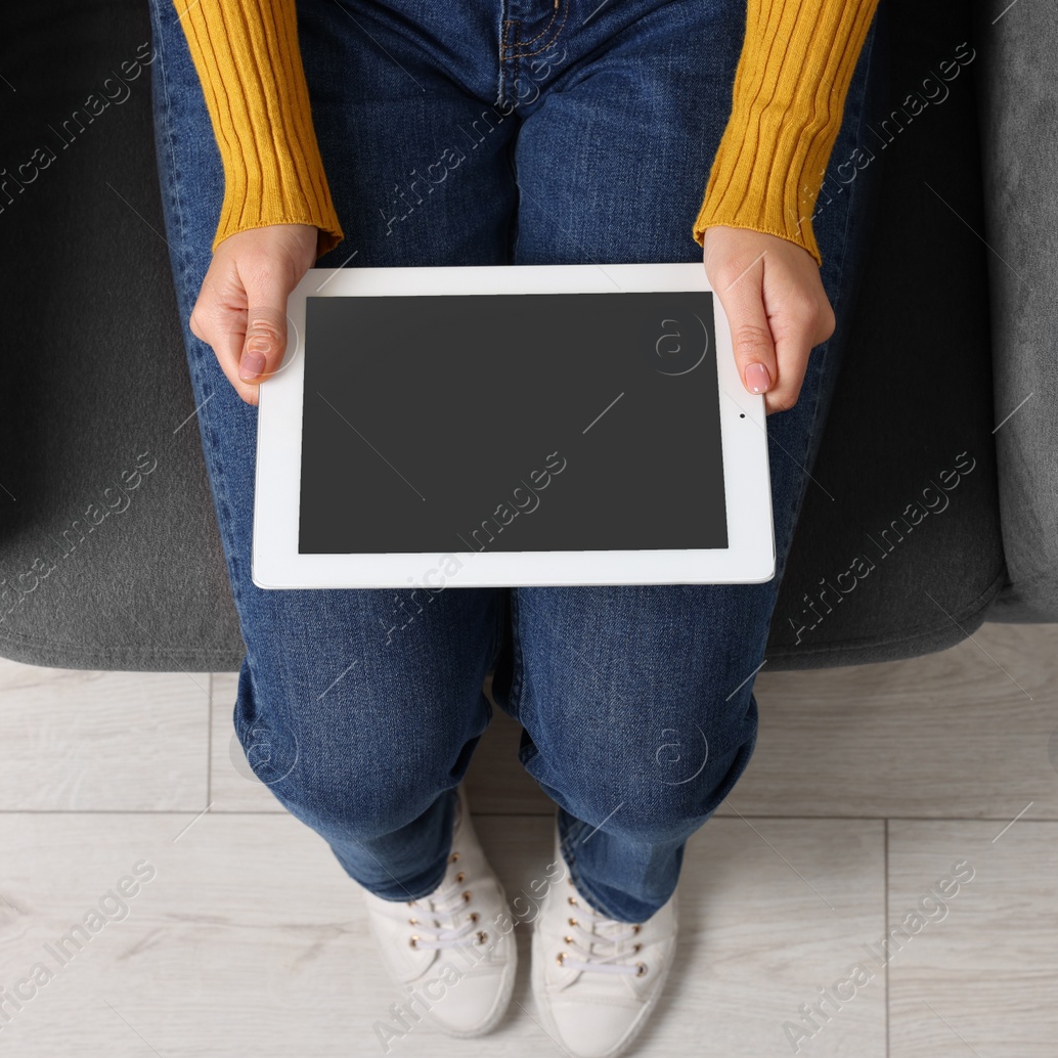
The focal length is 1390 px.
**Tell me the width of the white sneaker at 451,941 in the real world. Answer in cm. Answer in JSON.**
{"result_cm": 9.7}

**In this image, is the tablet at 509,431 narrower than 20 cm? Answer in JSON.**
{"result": true}

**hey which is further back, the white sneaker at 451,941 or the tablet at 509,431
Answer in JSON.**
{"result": "white sneaker"}

